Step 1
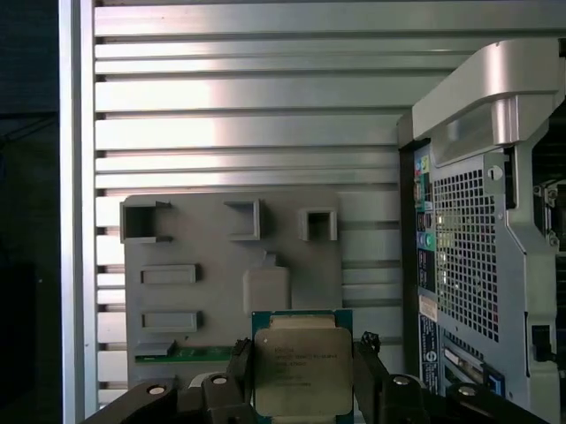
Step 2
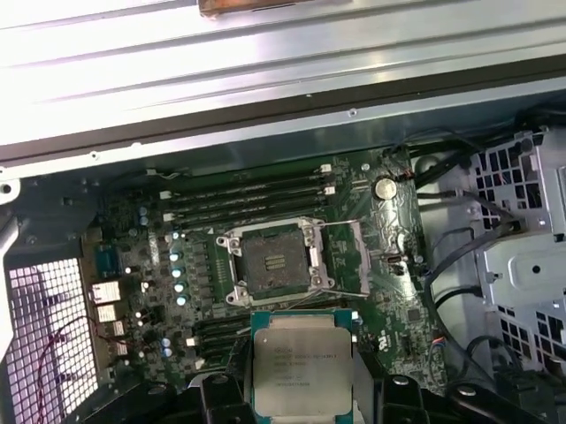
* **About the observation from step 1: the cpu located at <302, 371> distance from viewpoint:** 6 in
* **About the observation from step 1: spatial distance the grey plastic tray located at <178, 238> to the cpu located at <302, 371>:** 9 in
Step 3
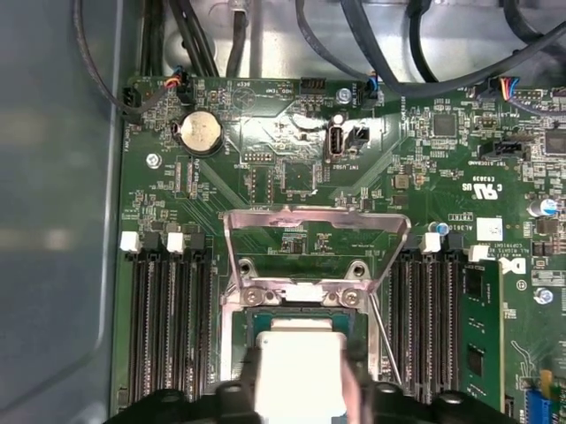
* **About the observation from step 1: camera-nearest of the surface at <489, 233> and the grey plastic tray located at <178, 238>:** the surface at <489, 233>
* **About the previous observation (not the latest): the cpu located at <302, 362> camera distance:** 6 in
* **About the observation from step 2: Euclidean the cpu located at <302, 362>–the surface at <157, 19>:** 14 in
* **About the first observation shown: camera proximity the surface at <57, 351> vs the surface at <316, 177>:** the surface at <316, 177>
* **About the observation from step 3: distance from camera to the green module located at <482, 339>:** 6 in
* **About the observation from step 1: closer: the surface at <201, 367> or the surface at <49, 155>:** the surface at <201, 367>
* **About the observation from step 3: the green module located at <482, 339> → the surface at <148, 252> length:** 6 in
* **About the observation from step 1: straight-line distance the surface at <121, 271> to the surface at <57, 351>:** 43 in
